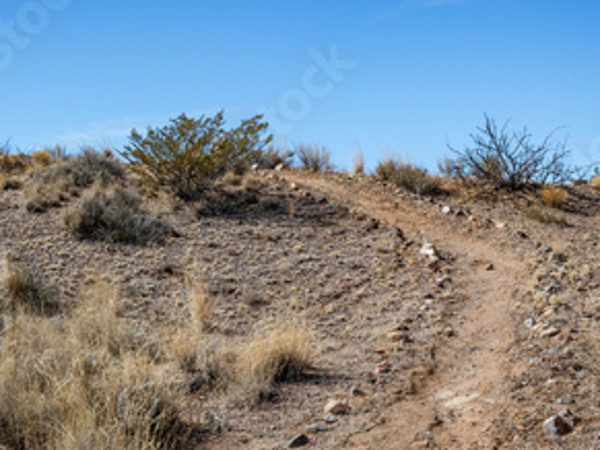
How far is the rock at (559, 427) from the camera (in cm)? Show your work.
Endpoints: (542, 426), (572, 426)
Actual size ~ 19.6 cm
Size in the image = 572 - 542 = 30 px
Focal length ~ 720 px
Distance = focal length * actual size / size in the image = 720 * 19.6 / 30 = 470.4 cm
